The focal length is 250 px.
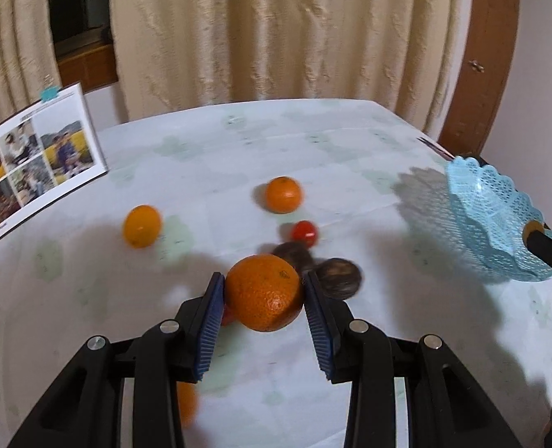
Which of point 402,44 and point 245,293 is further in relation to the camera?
point 402,44

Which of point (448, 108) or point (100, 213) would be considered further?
point (448, 108)

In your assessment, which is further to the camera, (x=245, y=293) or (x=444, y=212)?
(x=444, y=212)

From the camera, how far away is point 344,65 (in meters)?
0.697

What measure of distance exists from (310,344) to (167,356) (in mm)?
131

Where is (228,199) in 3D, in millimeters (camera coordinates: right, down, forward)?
(-52, -27, 272)

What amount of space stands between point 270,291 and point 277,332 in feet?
0.278

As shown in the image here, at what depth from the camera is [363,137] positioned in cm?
39.8

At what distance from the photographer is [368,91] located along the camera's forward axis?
75.2 centimetres

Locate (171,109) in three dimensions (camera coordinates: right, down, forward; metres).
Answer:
(-0.276, -0.304, 0.582)

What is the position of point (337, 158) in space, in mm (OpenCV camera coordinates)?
(88, -92, 343)

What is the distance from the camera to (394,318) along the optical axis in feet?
0.606

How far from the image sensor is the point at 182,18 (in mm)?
391

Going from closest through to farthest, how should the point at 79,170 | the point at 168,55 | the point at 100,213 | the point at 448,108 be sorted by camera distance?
the point at 100,213, the point at 79,170, the point at 168,55, the point at 448,108

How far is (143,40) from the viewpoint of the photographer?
415 millimetres

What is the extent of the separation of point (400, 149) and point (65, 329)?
0.514 m

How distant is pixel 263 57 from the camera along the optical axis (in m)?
0.510

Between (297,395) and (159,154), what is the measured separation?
1.120 feet

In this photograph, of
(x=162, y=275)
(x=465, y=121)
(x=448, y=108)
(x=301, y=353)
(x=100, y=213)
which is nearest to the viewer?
(x=301, y=353)

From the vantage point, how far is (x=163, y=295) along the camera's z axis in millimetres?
188

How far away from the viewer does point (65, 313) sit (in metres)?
0.157

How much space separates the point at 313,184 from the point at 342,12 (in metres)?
0.677

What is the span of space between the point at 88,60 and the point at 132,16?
0.178m
